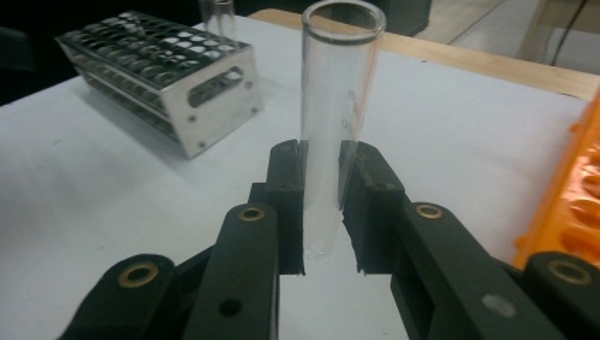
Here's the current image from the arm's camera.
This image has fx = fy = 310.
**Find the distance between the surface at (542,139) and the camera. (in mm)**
270 mm

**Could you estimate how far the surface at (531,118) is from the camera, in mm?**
292 mm

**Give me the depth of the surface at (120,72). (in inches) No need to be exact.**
11 in

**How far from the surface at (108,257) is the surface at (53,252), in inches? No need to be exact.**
2 in

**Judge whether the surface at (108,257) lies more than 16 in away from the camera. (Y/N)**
N

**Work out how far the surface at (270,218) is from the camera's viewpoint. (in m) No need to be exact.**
0.07 m

